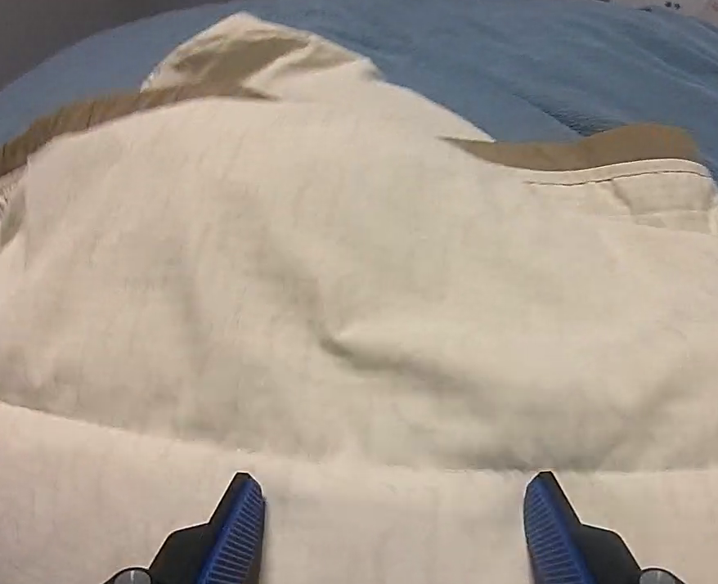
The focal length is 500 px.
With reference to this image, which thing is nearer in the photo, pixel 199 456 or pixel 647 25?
pixel 199 456

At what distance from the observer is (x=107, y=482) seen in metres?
0.131

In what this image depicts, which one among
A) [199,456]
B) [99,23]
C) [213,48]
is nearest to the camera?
[199,456]

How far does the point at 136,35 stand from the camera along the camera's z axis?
0.914 m

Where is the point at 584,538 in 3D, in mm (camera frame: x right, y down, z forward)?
(42, 46, 81)

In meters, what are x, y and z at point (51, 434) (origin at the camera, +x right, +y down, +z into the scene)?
(-0.105, 0.044, 0.145)

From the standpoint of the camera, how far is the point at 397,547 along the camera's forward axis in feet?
0.364

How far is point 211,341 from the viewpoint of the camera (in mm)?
154

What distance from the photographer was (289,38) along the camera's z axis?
0.323 m

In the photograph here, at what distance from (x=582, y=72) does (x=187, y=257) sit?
1.509ft

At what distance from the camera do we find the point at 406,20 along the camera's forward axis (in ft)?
2.130

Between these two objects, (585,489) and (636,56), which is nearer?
(585,489)

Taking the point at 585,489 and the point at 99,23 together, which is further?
the point at 99,23

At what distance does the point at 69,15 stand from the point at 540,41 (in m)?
2.029

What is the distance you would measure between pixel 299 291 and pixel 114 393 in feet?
0.233

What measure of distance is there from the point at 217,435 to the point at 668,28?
768mm

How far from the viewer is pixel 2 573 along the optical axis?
0.374 ft

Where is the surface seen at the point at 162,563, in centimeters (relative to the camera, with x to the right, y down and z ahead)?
(-3.8, 4.8, 8.0)

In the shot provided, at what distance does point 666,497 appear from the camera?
4.51 inches

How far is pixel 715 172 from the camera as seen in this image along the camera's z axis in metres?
0.313

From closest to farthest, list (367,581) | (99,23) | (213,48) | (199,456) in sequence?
1. (367,581)
2. (199,456)
3. (213,48)
4. (99,23)

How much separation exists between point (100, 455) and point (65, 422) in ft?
0.076
